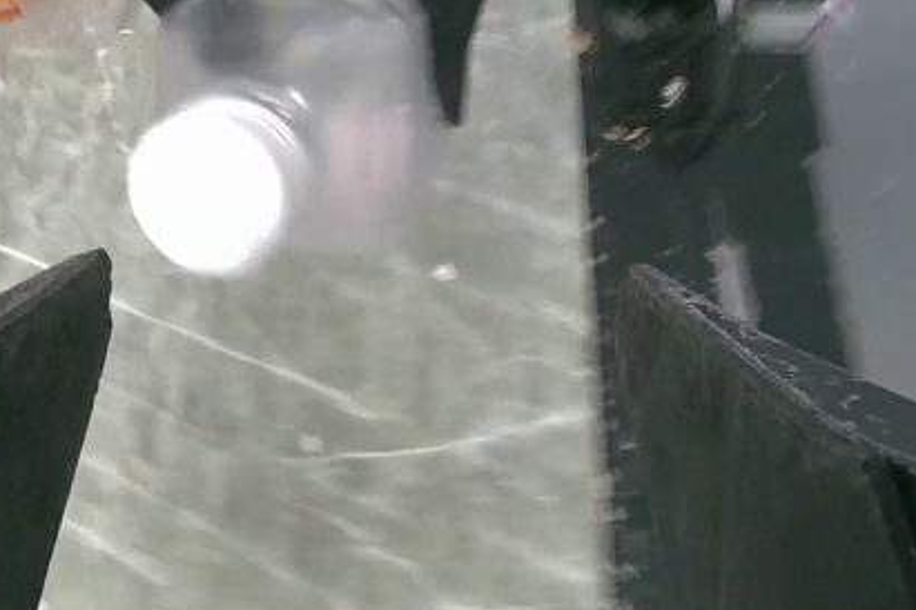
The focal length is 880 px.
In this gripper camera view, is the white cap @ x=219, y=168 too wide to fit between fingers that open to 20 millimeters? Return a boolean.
true
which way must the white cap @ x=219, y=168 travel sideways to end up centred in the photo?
right
